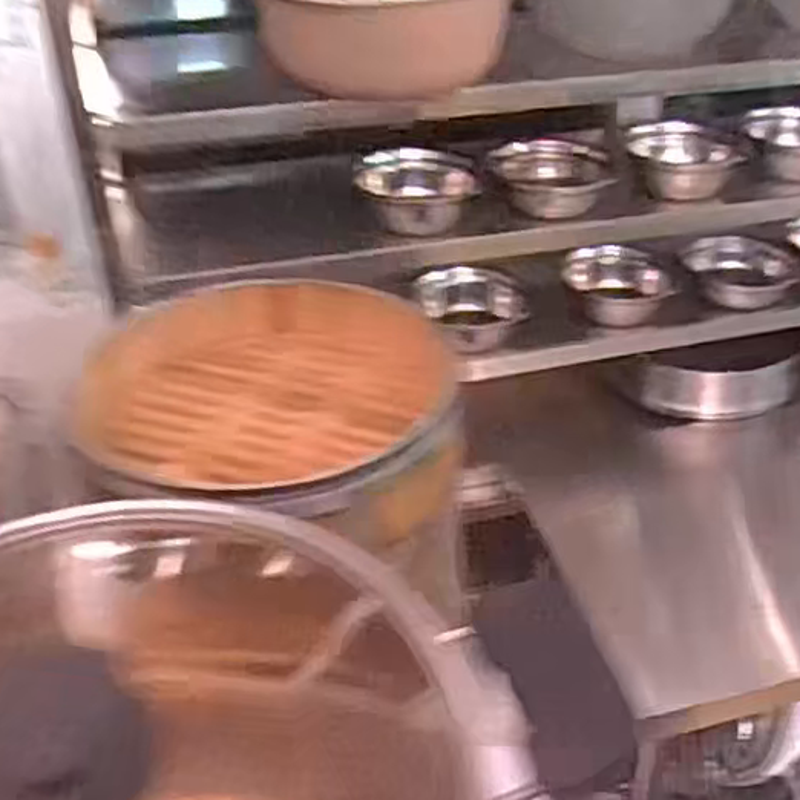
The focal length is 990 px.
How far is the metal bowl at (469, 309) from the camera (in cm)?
118.1
